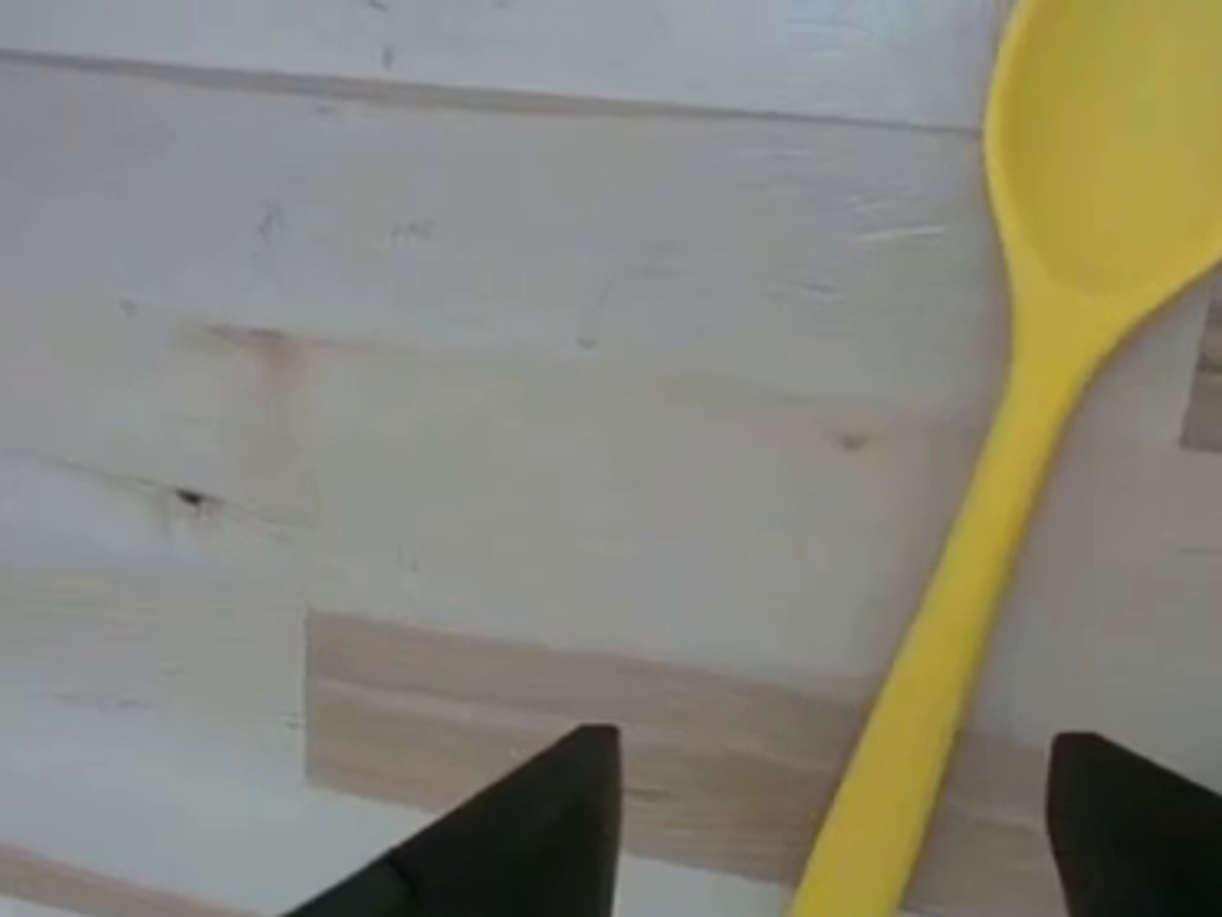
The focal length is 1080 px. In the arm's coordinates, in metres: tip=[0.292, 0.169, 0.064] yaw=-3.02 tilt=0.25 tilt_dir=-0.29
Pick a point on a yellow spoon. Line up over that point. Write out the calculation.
Yellow spoon: pixel (1003, 557)
Spot straight below the gripper: (905, 584)
Gap right in the image ~ 0.016 m
Gap up in the image ~ 0.007 m
Image right, in the arm's axes = (cos(yaw), sin(yaw)) = (cos(-3.02), sin(-3.02)) = (-0.993, -0.121)
Image up, in the arm's axes = (-sin(yaw), cos(yaw)) = (0.121, -0.993)
Move = gap right * image right + gap up * image up = 0.016 * (-0.993, -0.121) + 0.007 * (0.121, -0.993) = (-0.015, -0.009) m
New position = tip + move = (0.292, 0.169) + (-0.015, -0.009) = (0.277, 0.160) m
Length of the move = sqrt((-0.015)**2 + (-0.009)**2) = 0.017 m
Lined up to begin with (within 0.02 m)? 0.017 < 0.02, so yes
